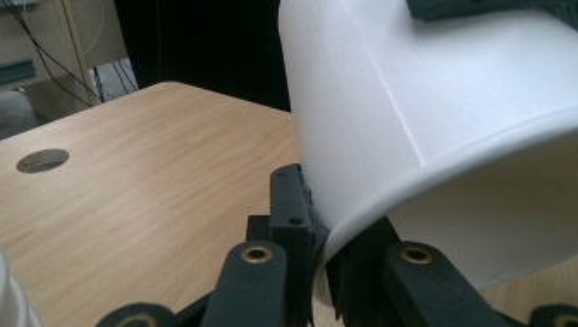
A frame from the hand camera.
the point at <176, 195> range from camera ... 33.6 cm.
the point at <575, 260> camera distance ... 28.1 cm.
the point at <422, 281> range from camera ... 6.5 cm.
the point at <133, 81> distance from viewpoint ... 170.5 cm.
